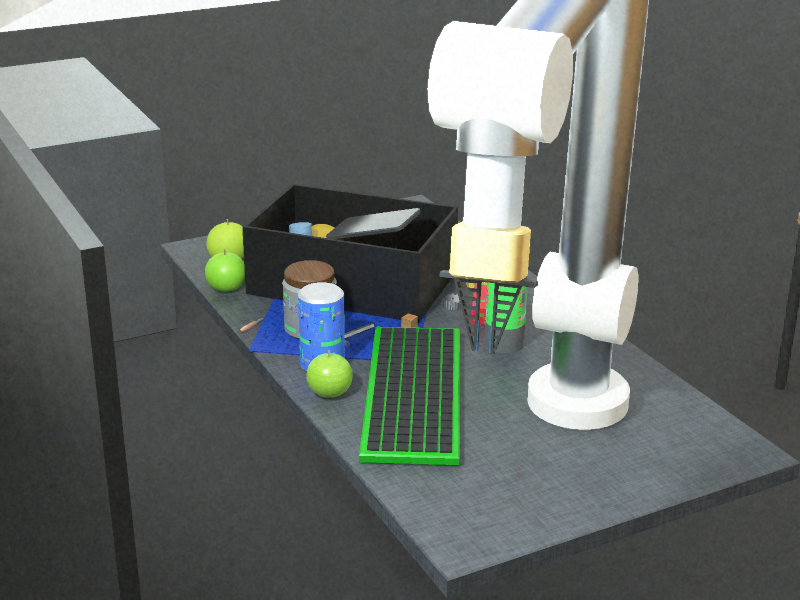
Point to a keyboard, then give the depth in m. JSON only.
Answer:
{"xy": [413, 397], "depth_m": 1.809}

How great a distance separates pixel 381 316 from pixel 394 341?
11.7 centimetres

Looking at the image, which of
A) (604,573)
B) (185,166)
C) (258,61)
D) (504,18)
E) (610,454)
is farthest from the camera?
(258,61)

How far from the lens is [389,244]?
222.3 centimetres

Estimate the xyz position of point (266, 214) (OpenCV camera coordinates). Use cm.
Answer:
(-22.1, -14.2, 214.4)

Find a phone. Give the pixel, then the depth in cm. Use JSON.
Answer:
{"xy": [374, 224], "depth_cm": 209.4}

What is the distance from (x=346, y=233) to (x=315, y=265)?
136 mm

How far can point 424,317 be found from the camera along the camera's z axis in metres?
2.06

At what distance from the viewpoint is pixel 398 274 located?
2.01 meters

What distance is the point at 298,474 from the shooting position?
2.83 m

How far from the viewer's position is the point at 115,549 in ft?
4.06

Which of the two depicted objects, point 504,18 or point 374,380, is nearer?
point 504,18

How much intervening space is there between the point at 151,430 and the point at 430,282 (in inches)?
45.43

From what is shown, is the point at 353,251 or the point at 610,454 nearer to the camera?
the point at 610,454

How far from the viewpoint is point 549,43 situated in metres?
1.24

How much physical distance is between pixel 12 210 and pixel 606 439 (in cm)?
83.3

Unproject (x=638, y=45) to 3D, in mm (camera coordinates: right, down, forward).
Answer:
(292, -312, 1589)

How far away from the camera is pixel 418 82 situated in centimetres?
540.0

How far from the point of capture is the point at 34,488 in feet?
5.44
